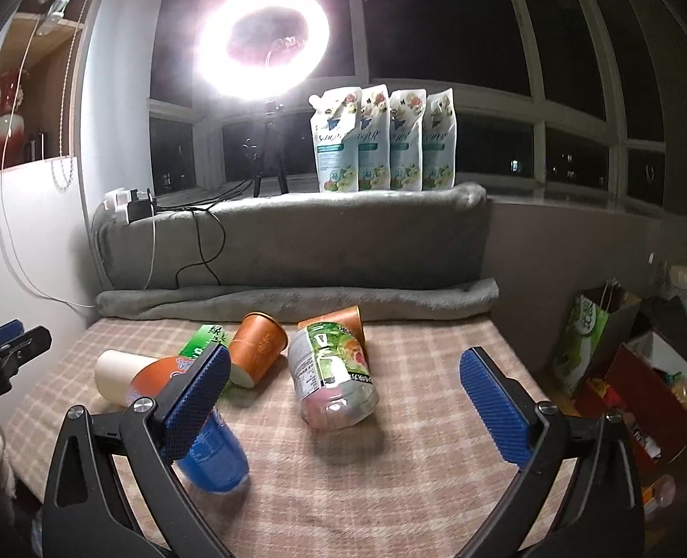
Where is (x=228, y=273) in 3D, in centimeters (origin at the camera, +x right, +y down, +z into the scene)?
(-21.1, -0.9, 48.2)

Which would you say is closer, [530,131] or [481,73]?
[481,73]

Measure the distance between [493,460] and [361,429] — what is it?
14.1cm

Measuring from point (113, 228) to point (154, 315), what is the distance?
228mm

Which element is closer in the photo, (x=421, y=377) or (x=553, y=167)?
(x=421, y=377)

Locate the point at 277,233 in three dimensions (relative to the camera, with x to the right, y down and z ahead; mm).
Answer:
(-111, -75, 452)

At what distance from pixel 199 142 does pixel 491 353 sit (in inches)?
51.46

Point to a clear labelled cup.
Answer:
(335, 376)

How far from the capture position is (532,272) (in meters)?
0.465

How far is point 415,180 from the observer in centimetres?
52.4

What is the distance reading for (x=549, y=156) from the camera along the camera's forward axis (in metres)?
1.039

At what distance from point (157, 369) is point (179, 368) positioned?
0.062 feet

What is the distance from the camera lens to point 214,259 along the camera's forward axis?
0.473 metres

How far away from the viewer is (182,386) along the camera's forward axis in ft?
0.250

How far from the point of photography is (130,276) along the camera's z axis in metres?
0.500

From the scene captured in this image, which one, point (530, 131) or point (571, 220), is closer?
point (571, 220)

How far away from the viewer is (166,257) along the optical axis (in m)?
0.476

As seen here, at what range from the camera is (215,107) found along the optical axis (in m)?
0.992
